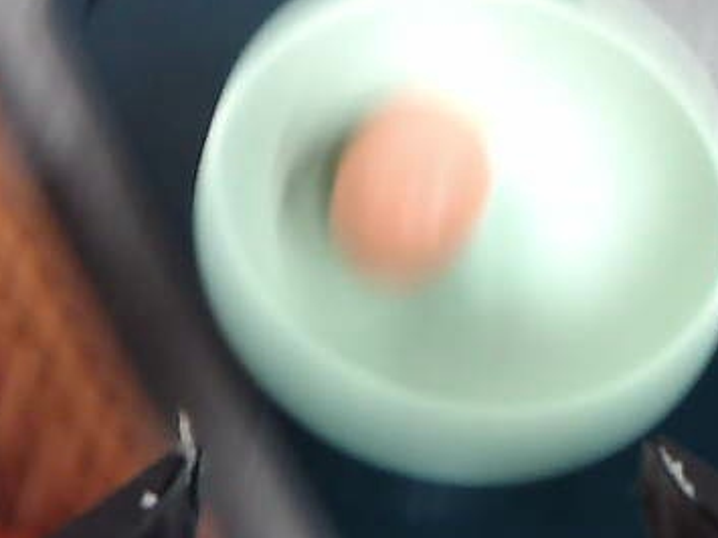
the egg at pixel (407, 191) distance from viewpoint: 0.25 m
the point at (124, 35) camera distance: 0.30 m
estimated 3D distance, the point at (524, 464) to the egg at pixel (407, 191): 0.09 m
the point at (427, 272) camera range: 0.26 m
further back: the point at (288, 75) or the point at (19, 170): the point at (19, 170)
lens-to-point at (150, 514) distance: 0.11 m
